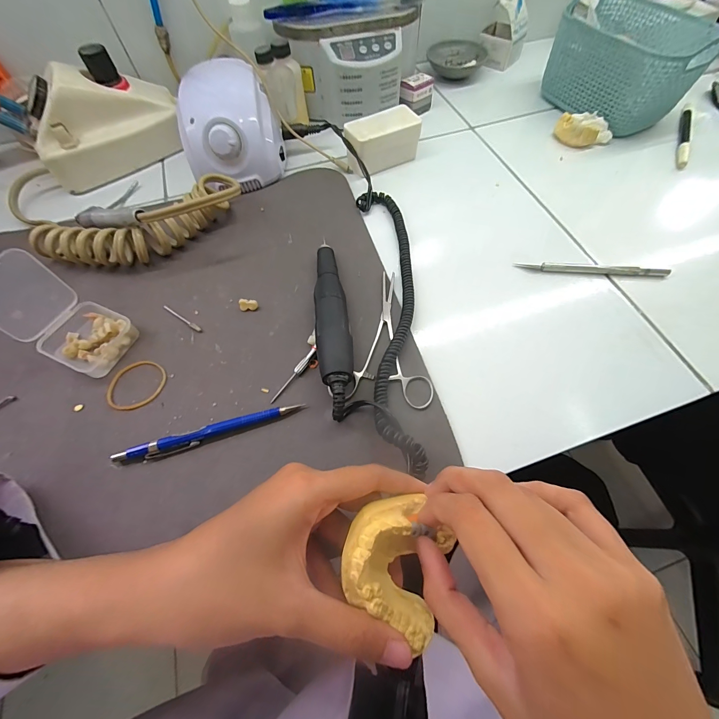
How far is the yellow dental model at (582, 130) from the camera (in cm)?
39.1
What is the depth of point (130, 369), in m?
0.257
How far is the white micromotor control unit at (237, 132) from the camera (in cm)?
36.2
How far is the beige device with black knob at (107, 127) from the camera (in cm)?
36.8
